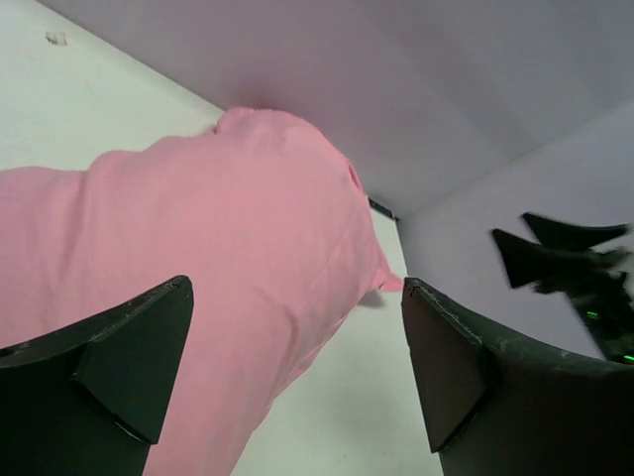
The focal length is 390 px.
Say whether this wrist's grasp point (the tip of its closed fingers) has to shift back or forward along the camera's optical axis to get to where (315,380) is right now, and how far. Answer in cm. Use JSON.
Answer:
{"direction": "forward", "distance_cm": 46.0}

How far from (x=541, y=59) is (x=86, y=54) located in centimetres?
76.8

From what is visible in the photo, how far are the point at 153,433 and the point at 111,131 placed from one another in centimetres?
52.7

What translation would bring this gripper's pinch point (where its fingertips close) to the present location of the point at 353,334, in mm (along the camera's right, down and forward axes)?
(77, 158, 578)

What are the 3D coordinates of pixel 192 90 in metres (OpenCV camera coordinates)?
(-0.221, -0.270, 0.704)

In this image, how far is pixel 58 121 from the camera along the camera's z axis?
488 mm

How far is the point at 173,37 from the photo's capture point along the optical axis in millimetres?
617

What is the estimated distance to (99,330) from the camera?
9.2 centimetres

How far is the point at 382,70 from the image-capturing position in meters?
0.711

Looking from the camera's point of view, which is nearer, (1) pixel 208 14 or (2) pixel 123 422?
(2) pixel 123 422

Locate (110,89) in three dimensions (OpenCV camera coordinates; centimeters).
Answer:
(-30.0, -22.1, 56.8)

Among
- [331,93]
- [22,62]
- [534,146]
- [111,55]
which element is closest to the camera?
[22,62]

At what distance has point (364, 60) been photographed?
0.688 m

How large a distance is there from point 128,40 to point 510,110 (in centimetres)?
73.6

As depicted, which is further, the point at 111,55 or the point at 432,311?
the point at 111,55

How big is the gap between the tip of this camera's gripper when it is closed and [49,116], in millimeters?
496

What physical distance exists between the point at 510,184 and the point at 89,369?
102.3 centimetres

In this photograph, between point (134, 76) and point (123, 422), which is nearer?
point (123, 422)

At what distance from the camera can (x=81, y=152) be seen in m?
0.492

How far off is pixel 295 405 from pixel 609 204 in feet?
2.388

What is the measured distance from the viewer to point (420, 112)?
31.64 inches

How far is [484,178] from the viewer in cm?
100.0

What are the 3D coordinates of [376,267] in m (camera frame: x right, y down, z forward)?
(0.103, 0.044, 0.650)

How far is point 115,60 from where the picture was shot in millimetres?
600

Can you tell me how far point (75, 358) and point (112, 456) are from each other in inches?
1.22

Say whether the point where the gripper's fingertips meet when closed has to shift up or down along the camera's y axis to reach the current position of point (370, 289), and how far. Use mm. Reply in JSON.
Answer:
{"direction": "down", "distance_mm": 61}

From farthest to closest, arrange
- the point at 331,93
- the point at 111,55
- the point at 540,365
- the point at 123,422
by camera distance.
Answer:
the point at 331,93
the point at 111,55
the point at 123,422
the point at 540,365
